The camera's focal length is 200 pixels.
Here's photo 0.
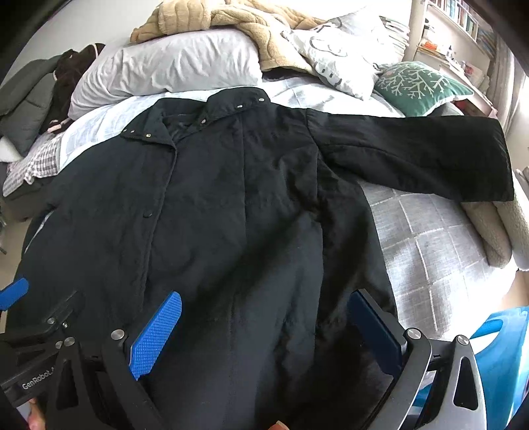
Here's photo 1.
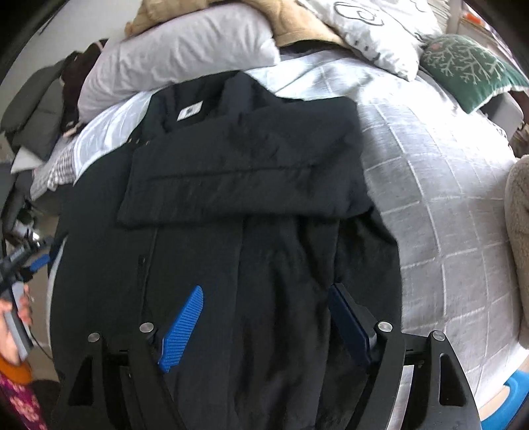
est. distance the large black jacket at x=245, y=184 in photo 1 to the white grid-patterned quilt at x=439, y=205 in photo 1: 26.9 cm
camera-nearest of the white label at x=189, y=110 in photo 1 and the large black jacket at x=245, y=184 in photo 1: the large black jacket
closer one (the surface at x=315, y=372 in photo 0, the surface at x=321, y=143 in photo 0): the surface at x=315, y=372 in photo 0
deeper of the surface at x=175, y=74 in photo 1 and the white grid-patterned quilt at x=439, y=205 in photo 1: the surface at x=175, y=74 in photo 1
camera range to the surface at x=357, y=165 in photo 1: 23.6 cm
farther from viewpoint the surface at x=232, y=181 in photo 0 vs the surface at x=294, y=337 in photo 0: the surface at x=232, y=181 in photo 0
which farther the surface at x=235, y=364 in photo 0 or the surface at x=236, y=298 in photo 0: the surface at x=236, y=298 in photo 0
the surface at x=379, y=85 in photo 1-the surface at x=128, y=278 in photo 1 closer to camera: the surface at x=128, y=278 in photo 1
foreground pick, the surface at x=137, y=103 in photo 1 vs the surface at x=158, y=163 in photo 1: the surface at x=158, y=163 in photo 1
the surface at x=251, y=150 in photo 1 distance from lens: 27.5 cm
